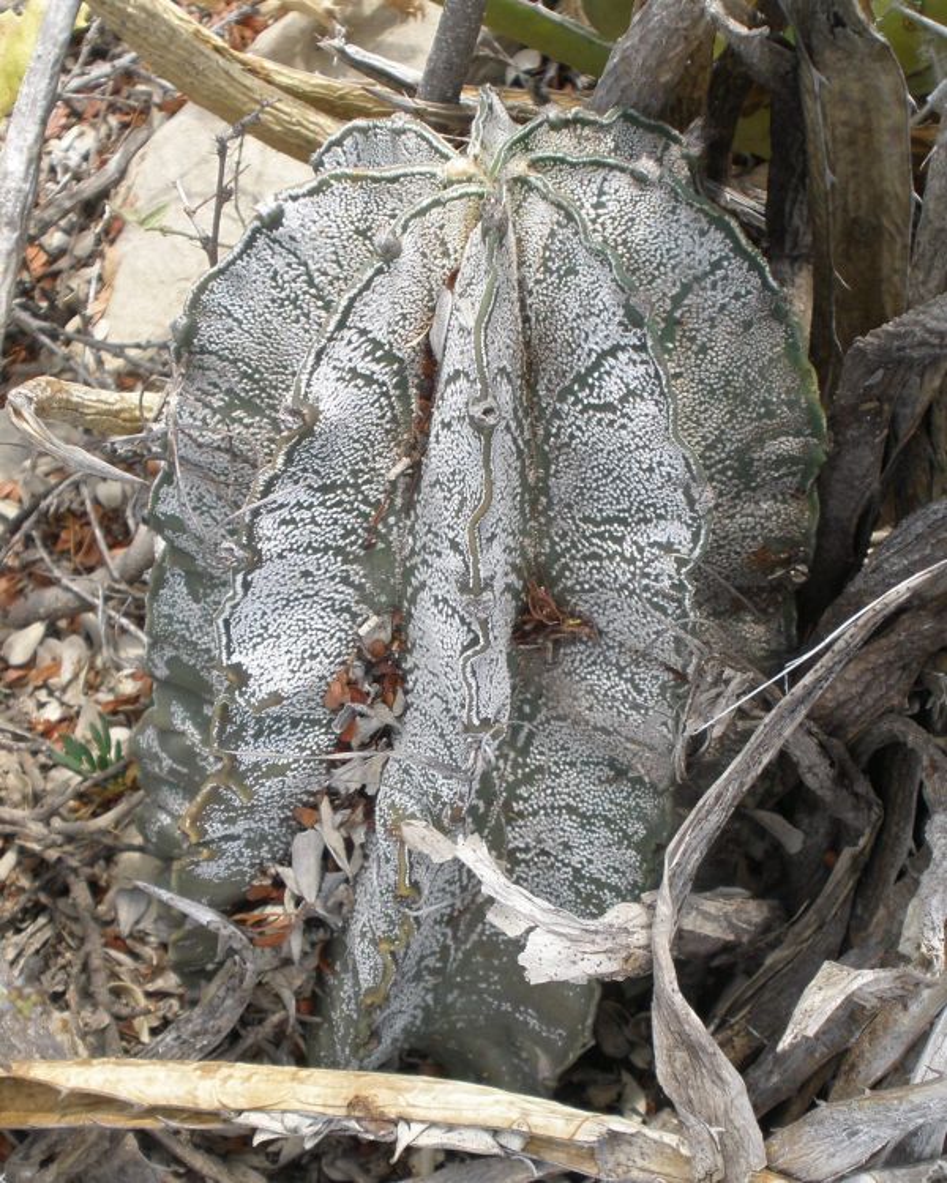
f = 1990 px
Question: The cactus crown width, in centimetres? A rough figure will do.
Answer: approximately 14 cm

Question: Length of the cactus crown, in centimetres? A rough figure will do.
Answer: approximately 22 cm

